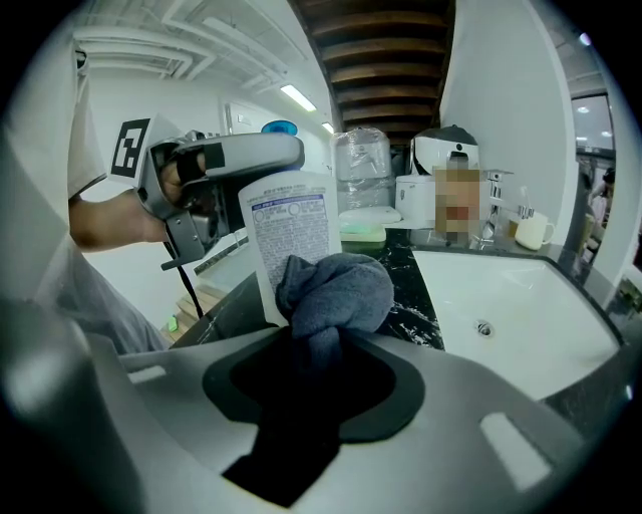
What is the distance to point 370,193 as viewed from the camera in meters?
1.20

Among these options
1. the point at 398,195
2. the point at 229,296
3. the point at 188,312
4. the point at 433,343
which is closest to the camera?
the point at 433,343

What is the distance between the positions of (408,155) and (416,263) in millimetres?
1498

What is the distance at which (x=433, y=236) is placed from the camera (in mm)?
327

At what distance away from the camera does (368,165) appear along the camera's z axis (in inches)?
43.20

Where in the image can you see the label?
(290, 226)

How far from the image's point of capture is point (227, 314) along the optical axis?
0.18m

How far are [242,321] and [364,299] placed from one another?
157 millimetres

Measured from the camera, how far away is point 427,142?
847mm

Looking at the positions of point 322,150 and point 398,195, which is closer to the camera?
point 398,195

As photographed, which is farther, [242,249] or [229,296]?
[242,249]

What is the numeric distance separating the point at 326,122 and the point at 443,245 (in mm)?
4519

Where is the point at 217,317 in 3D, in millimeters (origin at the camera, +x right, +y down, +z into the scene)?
(-139, 89, 177)

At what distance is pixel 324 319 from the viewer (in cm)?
9.2

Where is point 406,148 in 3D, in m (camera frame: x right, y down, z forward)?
(0.875, -1.045, 1.206)

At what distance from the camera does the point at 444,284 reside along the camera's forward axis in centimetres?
19.3

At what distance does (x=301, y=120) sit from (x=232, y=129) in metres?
2.25

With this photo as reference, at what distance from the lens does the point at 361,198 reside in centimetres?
124.0
